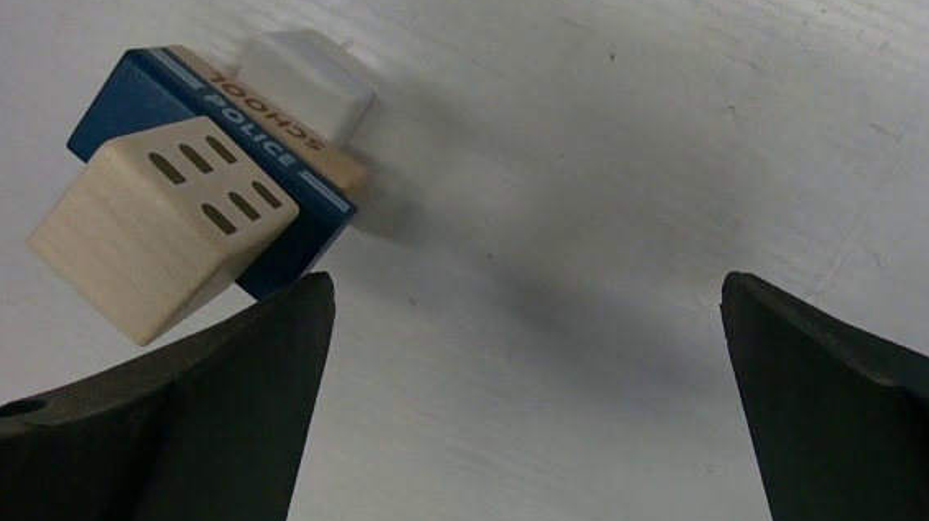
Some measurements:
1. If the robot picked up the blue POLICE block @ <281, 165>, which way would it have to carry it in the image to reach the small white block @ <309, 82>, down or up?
up
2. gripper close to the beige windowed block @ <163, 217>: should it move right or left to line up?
left
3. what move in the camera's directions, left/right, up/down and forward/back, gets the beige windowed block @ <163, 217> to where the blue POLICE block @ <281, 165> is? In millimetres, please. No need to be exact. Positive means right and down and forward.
[+9, -11, +31]
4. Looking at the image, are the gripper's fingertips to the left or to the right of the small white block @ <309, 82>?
right
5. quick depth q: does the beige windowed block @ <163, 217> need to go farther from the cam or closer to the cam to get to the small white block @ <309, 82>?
farther
